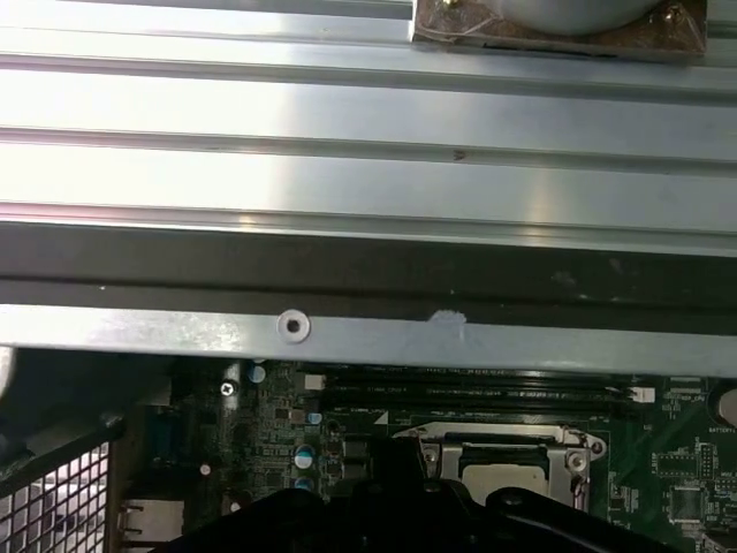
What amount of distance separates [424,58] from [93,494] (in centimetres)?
25.3

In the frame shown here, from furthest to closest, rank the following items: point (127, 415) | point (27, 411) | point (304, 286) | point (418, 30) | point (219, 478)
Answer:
point (418, 30) > point (219, 478) > point (127, 415) > point (27, 411) > point (304, 286)

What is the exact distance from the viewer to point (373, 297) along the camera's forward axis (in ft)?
0.223

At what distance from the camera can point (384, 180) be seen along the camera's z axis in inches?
9.77

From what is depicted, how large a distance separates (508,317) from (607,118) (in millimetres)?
235

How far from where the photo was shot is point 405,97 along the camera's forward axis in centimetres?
24.8

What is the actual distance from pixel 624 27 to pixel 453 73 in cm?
9.4

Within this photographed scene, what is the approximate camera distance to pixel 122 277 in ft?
0.217

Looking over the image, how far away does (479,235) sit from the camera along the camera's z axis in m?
0.248

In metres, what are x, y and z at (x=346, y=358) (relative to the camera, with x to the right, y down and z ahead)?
(-0.003, 0.011, 0.068)

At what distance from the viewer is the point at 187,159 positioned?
244 mm

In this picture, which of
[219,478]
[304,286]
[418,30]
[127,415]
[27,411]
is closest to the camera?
[304,286]

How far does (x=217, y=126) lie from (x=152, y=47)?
0.055 m

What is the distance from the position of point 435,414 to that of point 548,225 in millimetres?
119

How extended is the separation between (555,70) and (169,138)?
21.4cm

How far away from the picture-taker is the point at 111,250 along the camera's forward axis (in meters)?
0.066

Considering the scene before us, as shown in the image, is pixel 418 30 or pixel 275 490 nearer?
pixel 275 490

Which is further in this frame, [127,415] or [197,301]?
[127,415]

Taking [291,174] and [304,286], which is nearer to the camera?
[304,286]

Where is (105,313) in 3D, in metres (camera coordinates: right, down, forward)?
(-0.038, 0.005, 0.067)

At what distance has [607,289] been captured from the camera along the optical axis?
0.068m

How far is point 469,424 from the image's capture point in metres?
0.214

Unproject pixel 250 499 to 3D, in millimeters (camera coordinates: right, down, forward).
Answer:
(-53, 101, 210)
